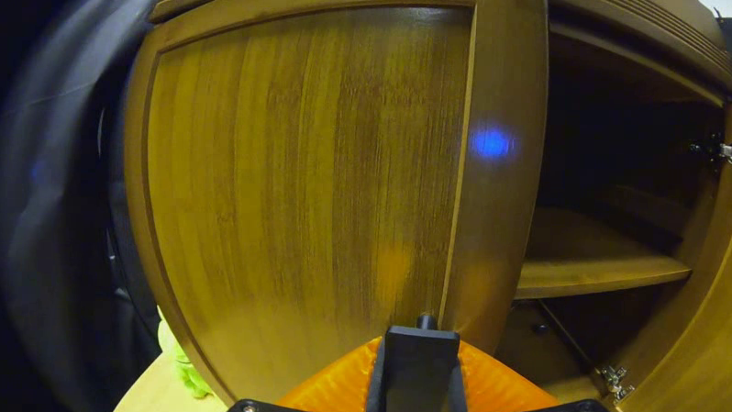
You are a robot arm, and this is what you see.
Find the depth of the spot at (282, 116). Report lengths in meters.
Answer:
The camera is 0.124 meters from the spot at (282, 116).
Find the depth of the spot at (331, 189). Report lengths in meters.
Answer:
The camera is 0.131 meters from the spot at (331, 189).
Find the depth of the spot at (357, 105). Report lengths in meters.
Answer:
The camera is 0.116 meters from the spot at (357, 105).
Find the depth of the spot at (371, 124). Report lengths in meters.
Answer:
The camera is 0.118 meters from the spot at (371, 124).
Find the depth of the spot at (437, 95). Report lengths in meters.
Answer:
The camera is 0.108 meters from the spot at (437, 95).
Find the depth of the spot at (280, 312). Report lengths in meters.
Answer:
The camera is 0.159 meters from the spot at (280, 312).
